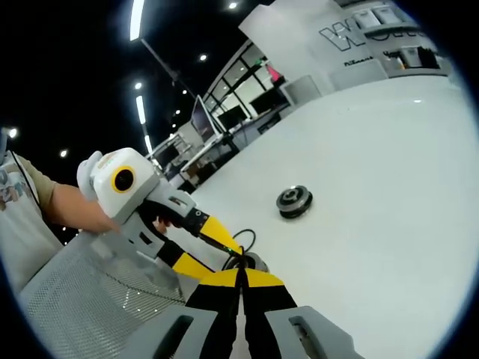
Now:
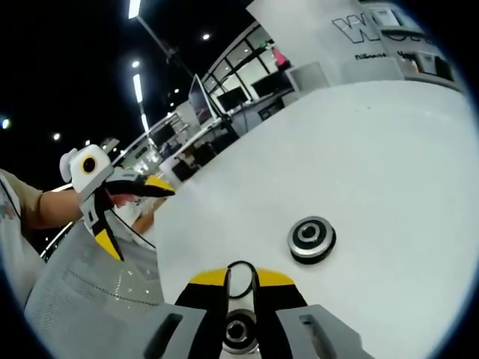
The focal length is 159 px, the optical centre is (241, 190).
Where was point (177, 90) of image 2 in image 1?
[178, 112]
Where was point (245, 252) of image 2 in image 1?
[247, 224]
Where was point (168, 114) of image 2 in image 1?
[171, 135]
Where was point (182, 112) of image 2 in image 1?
[185, 133]
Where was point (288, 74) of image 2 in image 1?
[283, 89]
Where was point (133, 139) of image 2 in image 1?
hidden
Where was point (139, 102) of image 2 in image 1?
[142, 123]
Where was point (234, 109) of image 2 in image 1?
[235, 127]
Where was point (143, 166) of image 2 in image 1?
hidden
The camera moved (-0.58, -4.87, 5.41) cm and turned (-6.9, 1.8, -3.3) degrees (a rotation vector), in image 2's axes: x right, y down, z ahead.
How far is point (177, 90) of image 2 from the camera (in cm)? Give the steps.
Match in image 1: (178, 112)
Lens distortion: too large to triangulate
Depth by eye ≈ 340.3 cm
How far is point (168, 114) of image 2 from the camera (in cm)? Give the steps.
Match in image 1: (171, 135)
Lens distortion: too large to triangulate
Depth by eye ≈ 381.0 cm
